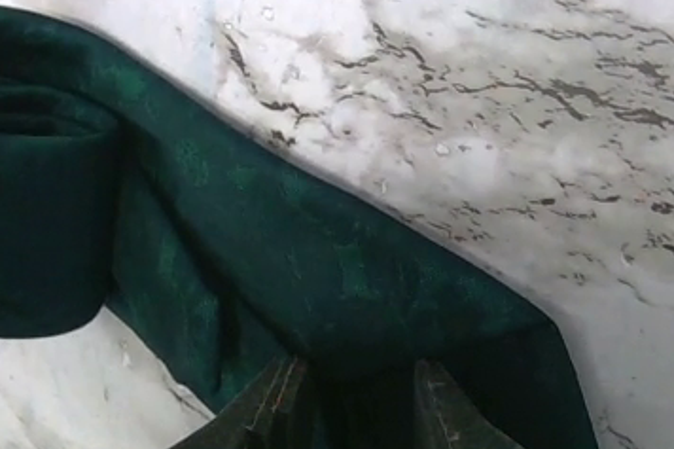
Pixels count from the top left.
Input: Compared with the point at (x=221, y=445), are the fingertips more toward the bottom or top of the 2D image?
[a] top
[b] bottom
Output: [a] top
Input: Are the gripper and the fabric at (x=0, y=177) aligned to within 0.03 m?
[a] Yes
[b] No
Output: [b] No
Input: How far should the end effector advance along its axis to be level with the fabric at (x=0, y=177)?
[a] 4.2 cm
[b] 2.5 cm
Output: [a] 4.2 cm
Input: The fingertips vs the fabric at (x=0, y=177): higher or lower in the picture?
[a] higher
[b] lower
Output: [b] lower
